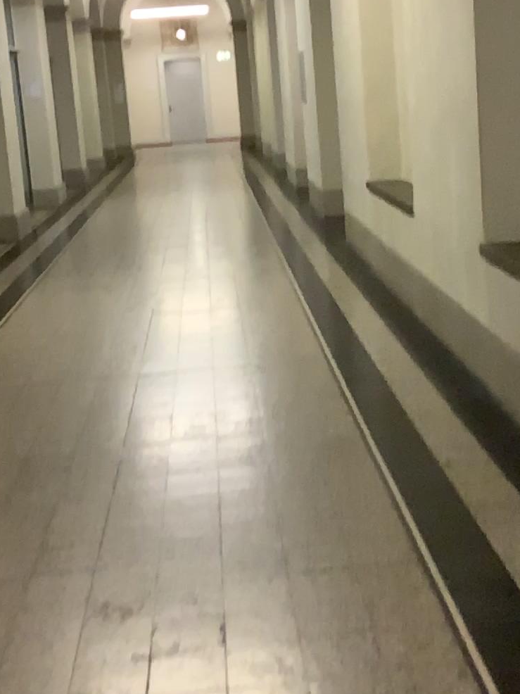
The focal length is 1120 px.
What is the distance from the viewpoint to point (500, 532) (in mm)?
3655

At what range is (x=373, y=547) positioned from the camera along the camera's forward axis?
3.62 meters

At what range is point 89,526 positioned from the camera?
3976 mm

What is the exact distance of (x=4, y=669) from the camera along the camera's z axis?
3061 millimetres

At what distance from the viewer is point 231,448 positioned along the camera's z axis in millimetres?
4704

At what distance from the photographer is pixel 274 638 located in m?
3.10

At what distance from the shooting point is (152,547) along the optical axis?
3749 millimetres

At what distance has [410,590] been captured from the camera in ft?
10.9
